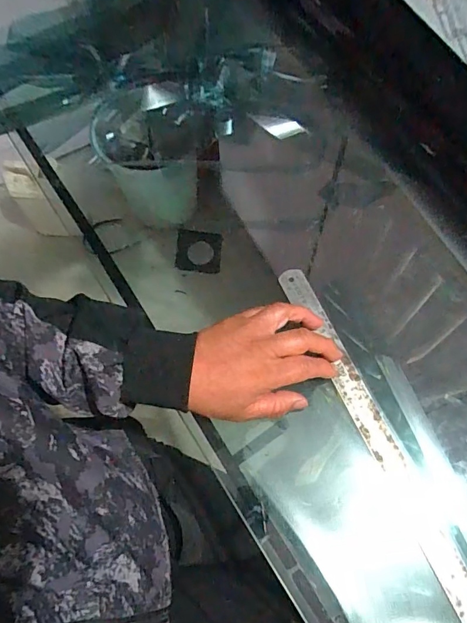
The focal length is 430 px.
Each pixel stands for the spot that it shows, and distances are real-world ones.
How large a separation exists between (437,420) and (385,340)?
0.100m

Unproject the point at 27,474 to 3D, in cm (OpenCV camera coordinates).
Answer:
(-12.0, 10.2, 24.9)

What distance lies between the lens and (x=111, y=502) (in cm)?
31.3

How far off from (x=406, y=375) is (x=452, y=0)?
52.5cm

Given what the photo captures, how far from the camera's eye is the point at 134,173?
1.217 metres

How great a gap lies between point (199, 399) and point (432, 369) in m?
0.248

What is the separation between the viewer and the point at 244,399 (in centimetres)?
38.2

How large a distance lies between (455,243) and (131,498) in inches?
17.28

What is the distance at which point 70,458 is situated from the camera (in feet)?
0.966

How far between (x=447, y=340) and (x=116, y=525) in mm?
374

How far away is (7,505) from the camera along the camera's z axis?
0.748 feet

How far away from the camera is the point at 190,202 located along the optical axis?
1.277 metres

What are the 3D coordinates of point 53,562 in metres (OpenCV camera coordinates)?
(-0.105, 0.152, 0.237)

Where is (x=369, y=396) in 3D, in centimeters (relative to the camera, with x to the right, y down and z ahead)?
(14.3, 9.7, 42.2)

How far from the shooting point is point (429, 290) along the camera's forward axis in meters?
0.471

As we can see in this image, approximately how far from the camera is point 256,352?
39.4 cm

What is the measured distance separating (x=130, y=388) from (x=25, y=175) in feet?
3.405

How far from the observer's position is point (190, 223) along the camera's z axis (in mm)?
1348
